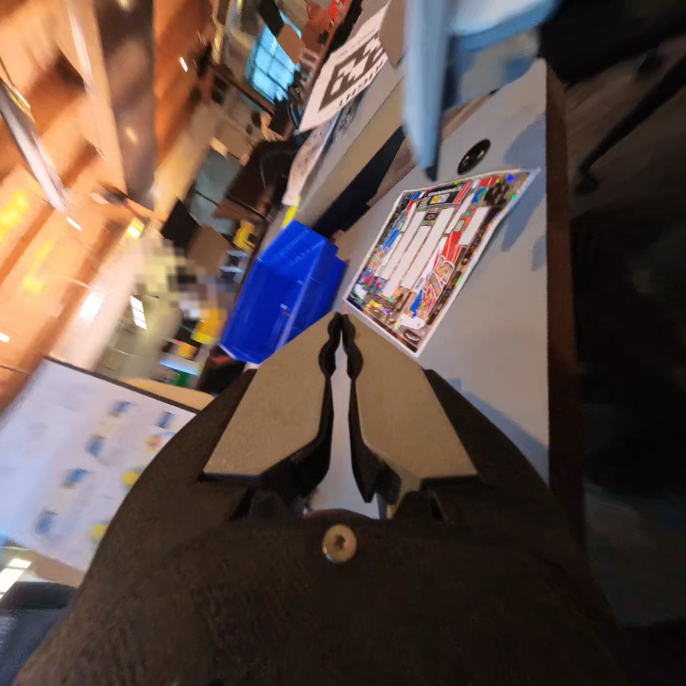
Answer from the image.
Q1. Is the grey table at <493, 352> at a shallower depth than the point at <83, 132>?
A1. yep

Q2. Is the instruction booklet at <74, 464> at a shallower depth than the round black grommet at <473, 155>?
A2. nope

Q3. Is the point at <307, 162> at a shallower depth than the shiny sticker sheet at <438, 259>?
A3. nope

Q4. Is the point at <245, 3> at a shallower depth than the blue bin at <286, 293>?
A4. nope

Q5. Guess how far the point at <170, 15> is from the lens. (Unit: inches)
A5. 172.5 inches

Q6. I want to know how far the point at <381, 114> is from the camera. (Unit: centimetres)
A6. 33.1 centimetres

